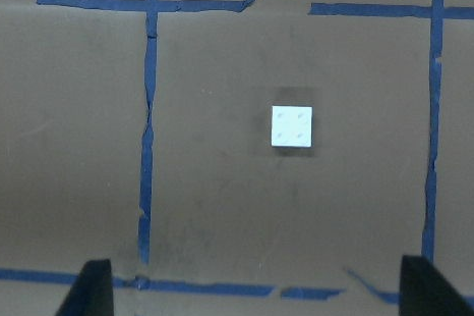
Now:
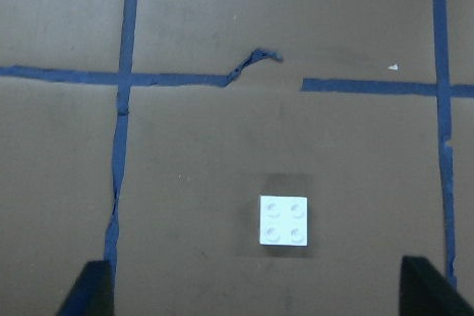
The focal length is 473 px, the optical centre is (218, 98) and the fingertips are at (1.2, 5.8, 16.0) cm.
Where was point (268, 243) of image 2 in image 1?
[278, 145]
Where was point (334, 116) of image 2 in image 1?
[337, 37]
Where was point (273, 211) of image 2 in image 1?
[282, 119]
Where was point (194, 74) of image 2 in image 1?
[214, 1]
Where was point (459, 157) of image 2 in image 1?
[447, 72]
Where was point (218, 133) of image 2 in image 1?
[235, 52]
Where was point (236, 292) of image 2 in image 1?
[252, 184]
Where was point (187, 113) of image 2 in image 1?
[208, 36]
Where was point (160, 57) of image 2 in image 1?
out of view
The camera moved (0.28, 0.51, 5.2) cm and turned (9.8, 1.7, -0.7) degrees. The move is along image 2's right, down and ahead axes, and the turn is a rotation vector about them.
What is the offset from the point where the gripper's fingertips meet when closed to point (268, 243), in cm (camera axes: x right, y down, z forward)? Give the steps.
Match in image 1: (278, 145)
Lens distortion: small
With the camera's turn undone = (278, 145) rotated by (-9.8, -1.7, 0.7) degrees = (264, 229)
Disparity in y = 229 - 243 = -14 px
Pixels from centre = 229 - 98 = 131 px
Depth = (focal length * move down - pixels from centre * move ahead) / disparity = (473 * 0.51 - 131 * 5.2) / (-14) = (241.23 - 681.2) / (-14) = -439.97 / (-14) = 31.4 cm
Right of the camera = (x - centre x) * depth / focal length = (268 - 218) * 31.4 / 473 = 3.3 cm
Down from the camera = (y - centre y) * depth / focal length = (243 - 98) * 31.4 / 473 = 9.6 cm
From the fingertips = (right, down, depth) - fingertips = (3.3, 9.6, 31.4) - (1.2, 5.8, 16.0) = (2.1, 3.8, 15.4) cm
Is that point where the fingertips would close? no
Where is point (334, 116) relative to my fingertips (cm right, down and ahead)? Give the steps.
Match in image 1: (337, 37)
Lens distortion: small
With the camera's turn undone = (337, 37) rotated by (-9.8, -1.7, 0.7) degrees = (322, 120)
Disparity in x = 322 - 334 = -12 px
Pixels from centre = 322 - 218 = 104 px
Depth = (focal length * move right - pixels from centre * move ahead) / disparity = (473 * 0.28 - 104 * 5.2) / (-12) = (132.44 - 540.8) / (-12) = -408.36 / (-12) = 34.0 cm
Right of the camera = (x - centre x) * depth / focal length = (334 - 218) * 34.0 / 473 = 8.3 cm
Down from the camera = (y - centre y) * depth / focal length = (116 - 98) * 34.0 / 473 = 1.3 cm
From the fingertips = (right, down, depth) - fingertips = (8.3, 1.3, 34.0) - (1.2, 5.8, 16.0) = (7.1, -4.5, 18.0) cm
Is that point where the fingertips would close? no
